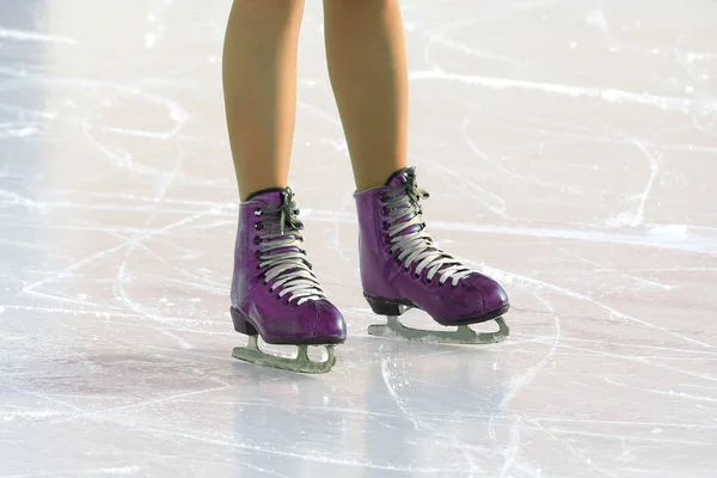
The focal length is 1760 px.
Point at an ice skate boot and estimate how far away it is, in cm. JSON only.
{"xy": [279, 288], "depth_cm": 281.1}
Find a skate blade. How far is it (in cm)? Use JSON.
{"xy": [440, 335], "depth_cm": 298.3}
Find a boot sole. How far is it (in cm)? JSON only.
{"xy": [408, 305], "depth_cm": 299.7}
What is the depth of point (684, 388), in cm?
272.4
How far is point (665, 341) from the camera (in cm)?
301.9
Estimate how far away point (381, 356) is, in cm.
287.2
